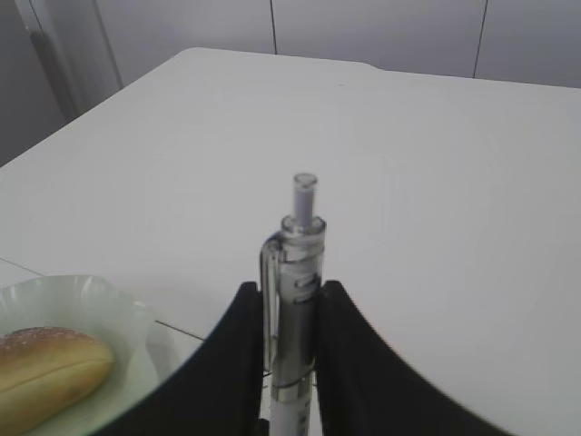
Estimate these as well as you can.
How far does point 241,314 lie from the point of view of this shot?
97 mm.
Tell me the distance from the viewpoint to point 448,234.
469 mm.
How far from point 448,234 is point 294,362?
388 mm.
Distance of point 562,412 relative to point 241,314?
324 mm.
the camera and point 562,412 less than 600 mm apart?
Yep.
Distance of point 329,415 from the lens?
93 mm.
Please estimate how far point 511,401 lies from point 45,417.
345 mm.
